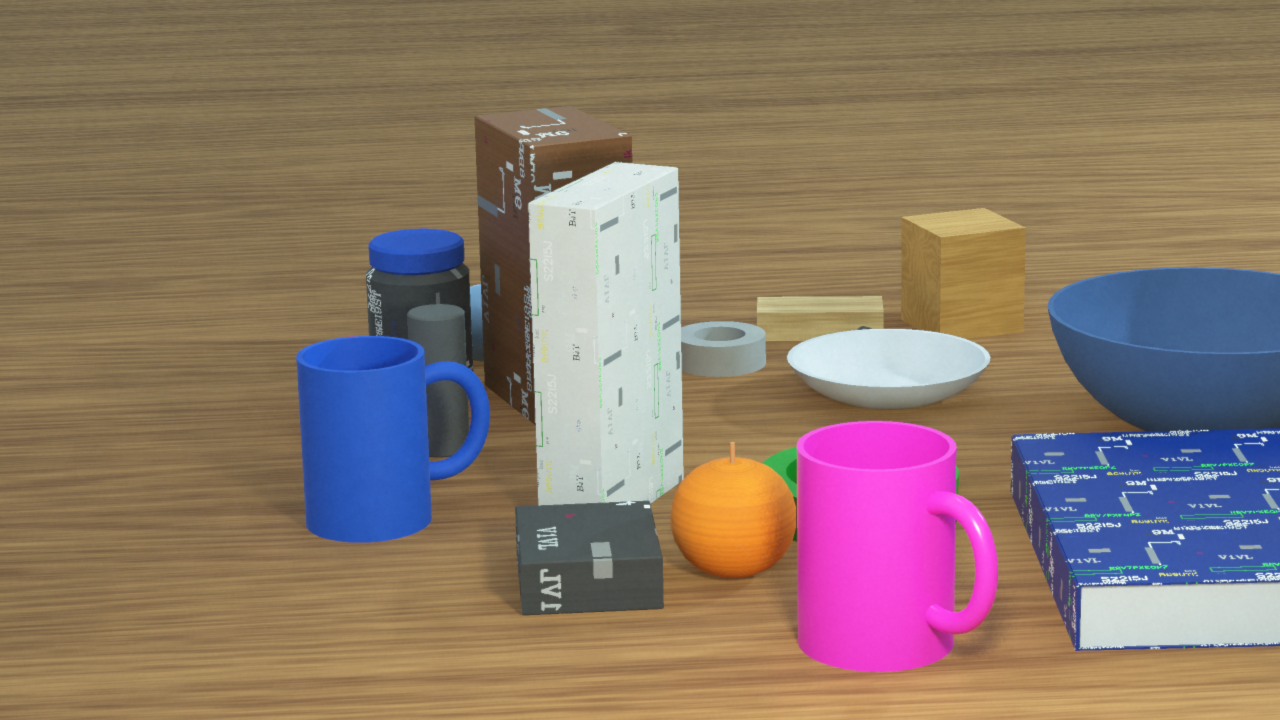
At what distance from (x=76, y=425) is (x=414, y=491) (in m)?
0.290

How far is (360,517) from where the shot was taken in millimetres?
1447

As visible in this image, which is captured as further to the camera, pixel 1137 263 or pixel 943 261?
pixel 1137 263

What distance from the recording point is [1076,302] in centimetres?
164.7

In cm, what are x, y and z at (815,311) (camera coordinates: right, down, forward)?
(11.1, -3.1, 178.2)

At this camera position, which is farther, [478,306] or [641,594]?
[478,306]

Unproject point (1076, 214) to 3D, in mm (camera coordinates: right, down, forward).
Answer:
(324, -108, 2089)

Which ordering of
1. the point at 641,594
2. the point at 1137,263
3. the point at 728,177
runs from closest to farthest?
the point at 641,594 < the point at 1137,263 < the point at 728,177

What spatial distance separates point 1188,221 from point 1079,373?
521 mm

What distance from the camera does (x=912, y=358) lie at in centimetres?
170.8

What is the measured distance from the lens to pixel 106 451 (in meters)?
1.602

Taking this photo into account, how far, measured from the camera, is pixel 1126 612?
1291 mm

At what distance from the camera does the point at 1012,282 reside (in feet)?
5.848

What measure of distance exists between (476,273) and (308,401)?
1.740 ft

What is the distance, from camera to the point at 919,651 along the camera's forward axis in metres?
1.277

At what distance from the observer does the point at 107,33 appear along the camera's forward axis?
9.587 ft

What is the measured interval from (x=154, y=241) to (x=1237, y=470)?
930 millimetres

